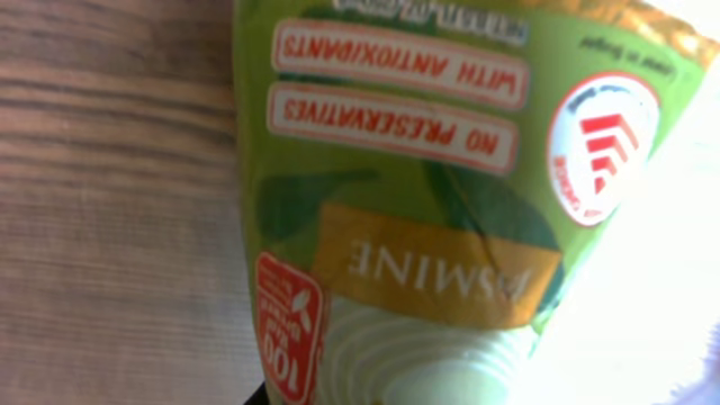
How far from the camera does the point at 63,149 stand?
0.11 metres

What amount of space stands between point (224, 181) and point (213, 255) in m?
0.03

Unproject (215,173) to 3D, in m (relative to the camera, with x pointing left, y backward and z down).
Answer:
(0.044, -0.109, -0.009)

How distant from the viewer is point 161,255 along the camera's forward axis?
12.0 cm

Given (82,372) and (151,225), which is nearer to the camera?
(151,225)

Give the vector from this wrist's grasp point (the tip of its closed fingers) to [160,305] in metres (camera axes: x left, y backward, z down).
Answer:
(0.069, -0.032, 0.002)

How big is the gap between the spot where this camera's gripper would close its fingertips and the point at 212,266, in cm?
5.7

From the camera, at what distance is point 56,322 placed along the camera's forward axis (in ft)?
0.42

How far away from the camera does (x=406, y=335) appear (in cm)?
6.0

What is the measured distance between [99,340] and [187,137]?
87 millimetres

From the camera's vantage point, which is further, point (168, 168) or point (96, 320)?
point (96, 320)

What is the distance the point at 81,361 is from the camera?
13.6cm

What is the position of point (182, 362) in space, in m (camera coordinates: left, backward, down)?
(0.067, -0.137, 0.060)

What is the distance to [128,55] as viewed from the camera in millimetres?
97

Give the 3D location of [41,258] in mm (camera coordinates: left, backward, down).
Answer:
(106, -119, 18)

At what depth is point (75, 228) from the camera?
116 mm

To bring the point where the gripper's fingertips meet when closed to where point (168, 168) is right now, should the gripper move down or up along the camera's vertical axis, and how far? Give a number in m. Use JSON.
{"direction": "up", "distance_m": 0.044}

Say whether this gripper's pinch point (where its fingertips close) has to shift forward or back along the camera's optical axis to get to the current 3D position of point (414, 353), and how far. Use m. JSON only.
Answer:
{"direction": "back", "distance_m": 0.036}

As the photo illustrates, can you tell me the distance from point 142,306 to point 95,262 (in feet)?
0.07

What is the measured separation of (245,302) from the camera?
12.6 centimetres

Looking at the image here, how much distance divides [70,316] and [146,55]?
97 millimetres

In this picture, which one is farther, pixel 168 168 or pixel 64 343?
pixel 64 343

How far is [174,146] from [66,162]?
3.4cm

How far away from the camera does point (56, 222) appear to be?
115mm
